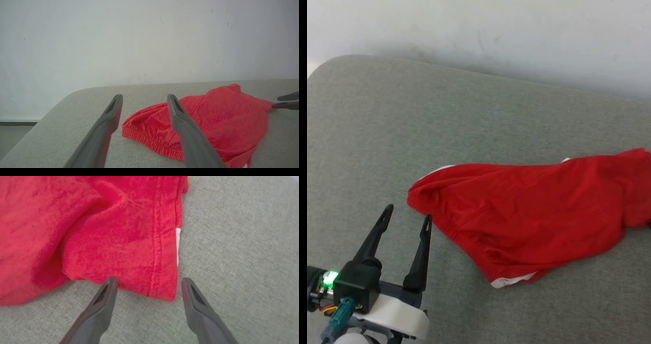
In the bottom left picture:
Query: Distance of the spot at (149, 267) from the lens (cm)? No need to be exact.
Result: Roughly 13 cm from the viewpoint.
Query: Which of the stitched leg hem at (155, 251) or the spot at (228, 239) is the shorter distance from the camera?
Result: The stitched leg hem at (155, 251), by the look of it.
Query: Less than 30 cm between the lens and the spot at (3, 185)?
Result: Yes
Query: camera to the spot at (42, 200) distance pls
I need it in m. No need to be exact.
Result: Looks like 0.13 m.
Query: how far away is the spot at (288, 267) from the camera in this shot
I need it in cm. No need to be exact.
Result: I'd say 16 cm.
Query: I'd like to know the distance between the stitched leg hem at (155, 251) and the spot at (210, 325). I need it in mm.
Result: The distance is about 72 mm.
